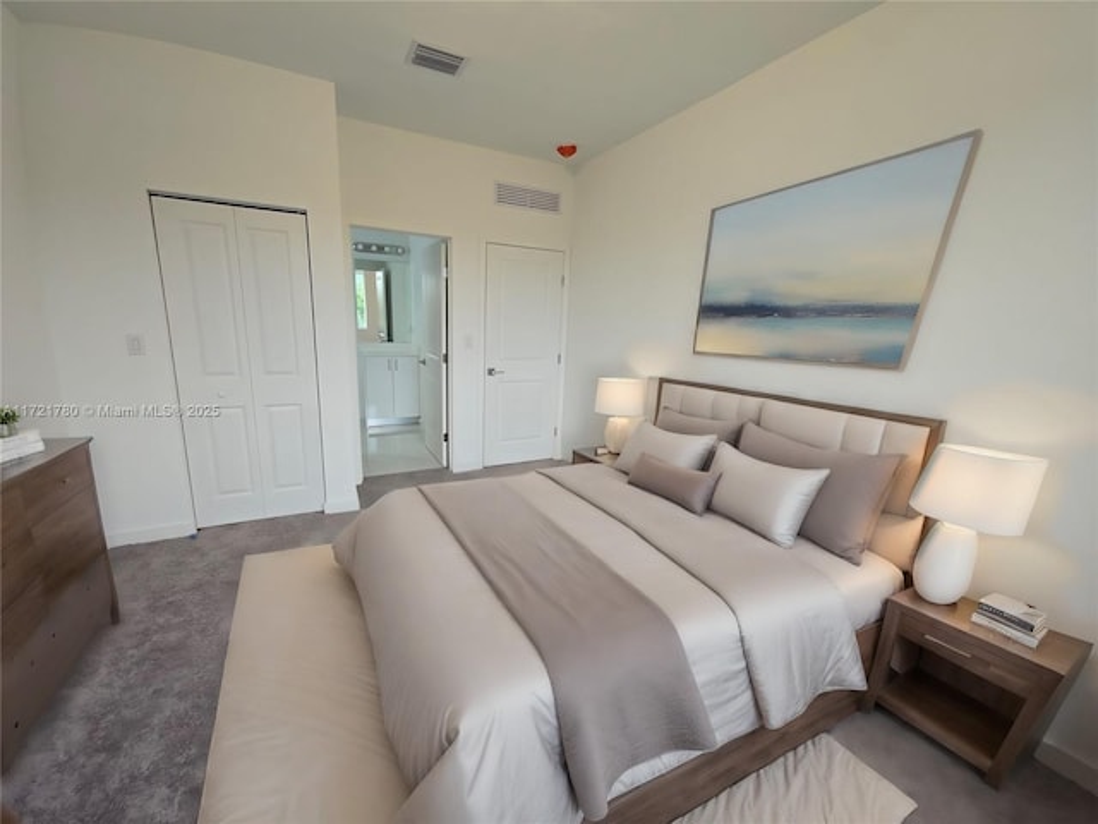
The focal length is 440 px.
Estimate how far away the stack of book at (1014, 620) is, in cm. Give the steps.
Endpoints: (977, 603), (1046, 633)
Actual size ≈ 24.1 cm
Apparent size = √((1046 − 977)² + (633 − 603)²) = 75 px
Distance from the camera = focal length × actual size ÷ apparent size = 440 × 24.1 ÷ 75 = 141.4 cm
